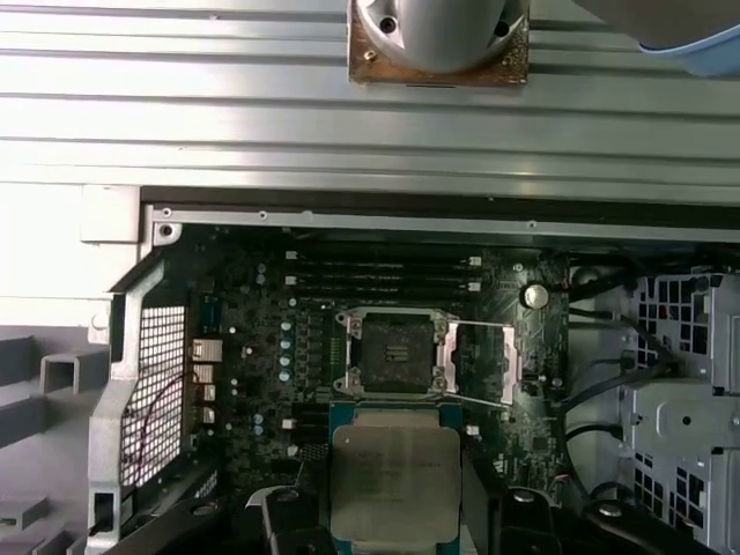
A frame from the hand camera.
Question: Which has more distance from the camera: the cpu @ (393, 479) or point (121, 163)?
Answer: point (121, 163)

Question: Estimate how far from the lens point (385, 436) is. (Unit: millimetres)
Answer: 151 millimetres

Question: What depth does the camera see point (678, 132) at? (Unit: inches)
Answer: 16.1 inches

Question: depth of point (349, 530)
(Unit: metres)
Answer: 0.150 metres

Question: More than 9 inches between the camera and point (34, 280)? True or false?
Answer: true

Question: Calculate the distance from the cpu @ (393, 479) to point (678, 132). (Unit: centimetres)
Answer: 42.6 centimetres

